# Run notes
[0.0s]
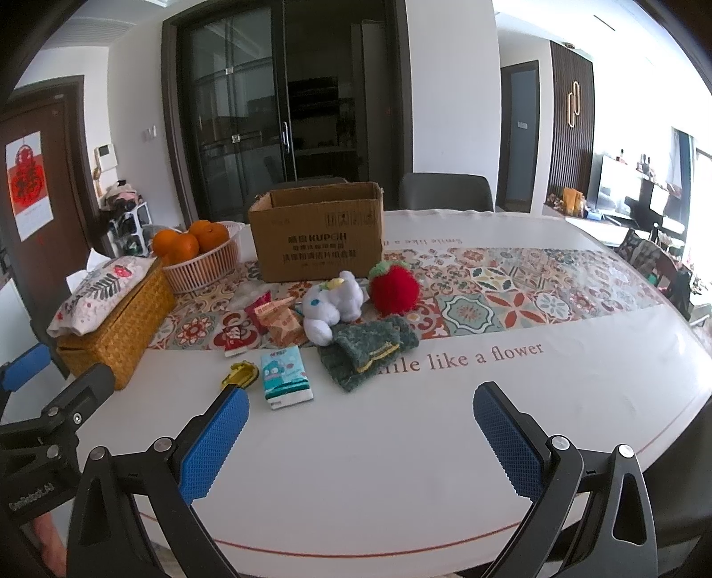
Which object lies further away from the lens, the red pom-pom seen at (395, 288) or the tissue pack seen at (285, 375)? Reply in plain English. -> The red pom-pom, I'd say.
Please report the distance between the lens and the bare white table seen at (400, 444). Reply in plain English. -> The camera is 10.0 in from the bare white table seen at (400, 444).
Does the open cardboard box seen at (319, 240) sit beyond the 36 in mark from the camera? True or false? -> false
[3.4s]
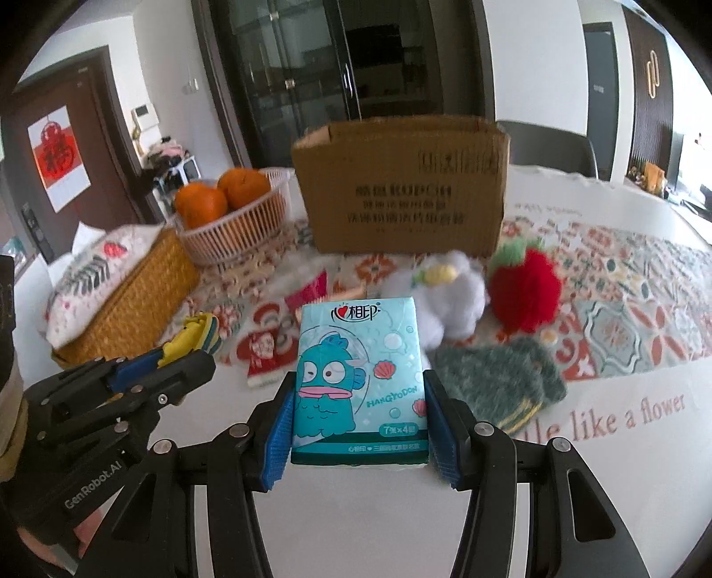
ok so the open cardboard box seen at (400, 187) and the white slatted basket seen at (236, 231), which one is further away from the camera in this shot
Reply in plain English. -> The white slatted basket is the more distant one.
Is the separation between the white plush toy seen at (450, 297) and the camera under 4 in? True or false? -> false
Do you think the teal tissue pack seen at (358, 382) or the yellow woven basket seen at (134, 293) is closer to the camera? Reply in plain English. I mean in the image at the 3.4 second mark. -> The teal tissue pack is the nearer one.
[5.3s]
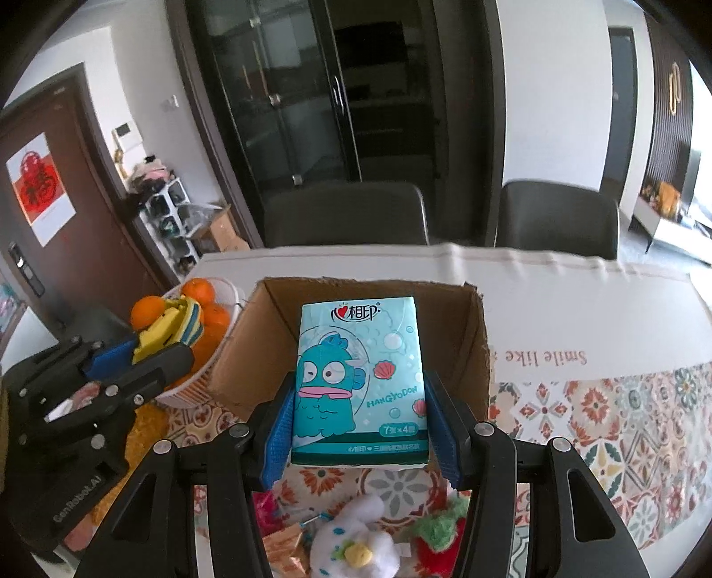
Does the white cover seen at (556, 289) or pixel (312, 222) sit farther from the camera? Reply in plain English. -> Pixel (312, 222) is the farther one.
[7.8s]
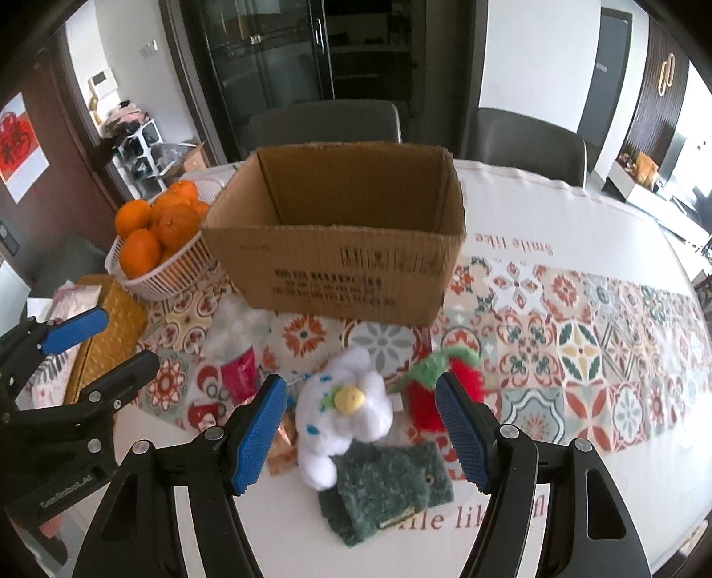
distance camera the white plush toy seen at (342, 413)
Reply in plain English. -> Somewhere near 8.5 in.
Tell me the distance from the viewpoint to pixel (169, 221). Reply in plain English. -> Maybe 11.5 in.
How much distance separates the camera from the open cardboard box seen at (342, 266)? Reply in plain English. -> I'd say 9.1 in.
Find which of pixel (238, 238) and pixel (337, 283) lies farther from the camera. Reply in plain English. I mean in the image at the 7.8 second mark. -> That would be pixel (337, 283).
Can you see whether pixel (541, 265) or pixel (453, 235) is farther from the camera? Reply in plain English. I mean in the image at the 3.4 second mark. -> pixel (453, 235)
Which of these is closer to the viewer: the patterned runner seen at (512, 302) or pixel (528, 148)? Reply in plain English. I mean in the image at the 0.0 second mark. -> Should be the patterned runner seen at (512, 302).
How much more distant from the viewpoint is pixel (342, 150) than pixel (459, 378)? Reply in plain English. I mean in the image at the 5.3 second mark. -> About 38.0 in further away.
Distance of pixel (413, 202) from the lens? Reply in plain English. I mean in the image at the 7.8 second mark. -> Pixel (413, 202) sits about 12.8 in away.
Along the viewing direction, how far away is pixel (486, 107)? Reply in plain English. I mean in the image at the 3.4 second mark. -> Close to 39.7 in.
